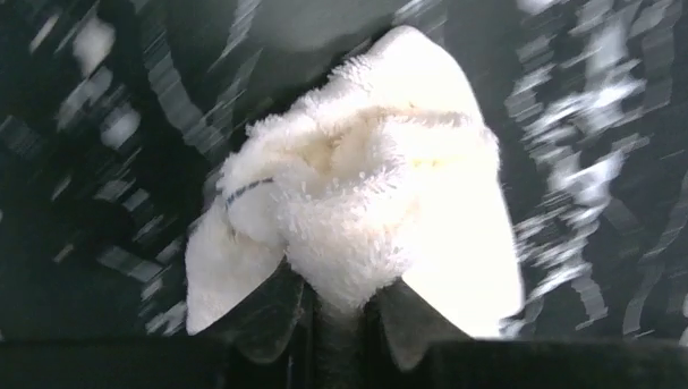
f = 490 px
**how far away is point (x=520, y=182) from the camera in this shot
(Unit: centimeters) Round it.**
19

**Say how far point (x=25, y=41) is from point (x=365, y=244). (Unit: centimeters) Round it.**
9

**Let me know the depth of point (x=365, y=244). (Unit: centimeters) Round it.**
11

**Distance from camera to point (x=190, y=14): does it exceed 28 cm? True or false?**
False

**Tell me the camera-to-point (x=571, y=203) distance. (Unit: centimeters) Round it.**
20

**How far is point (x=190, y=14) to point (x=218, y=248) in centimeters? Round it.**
7

